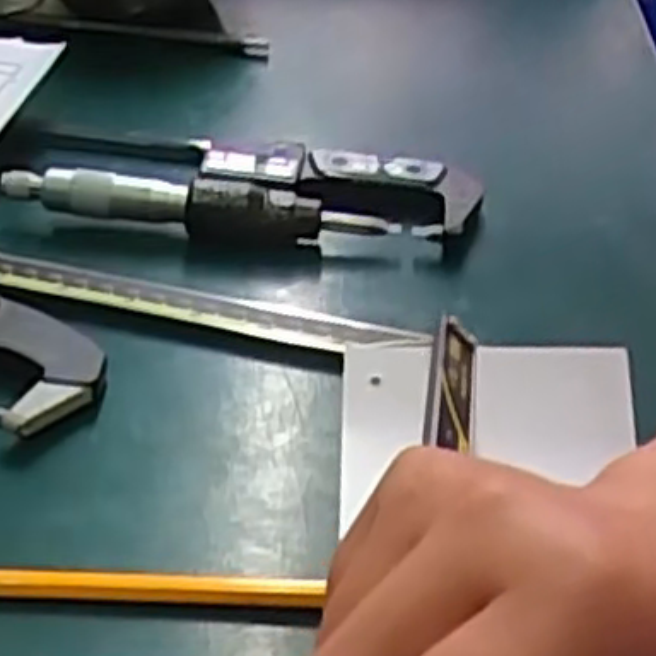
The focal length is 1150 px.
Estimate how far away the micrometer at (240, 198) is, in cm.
45.8
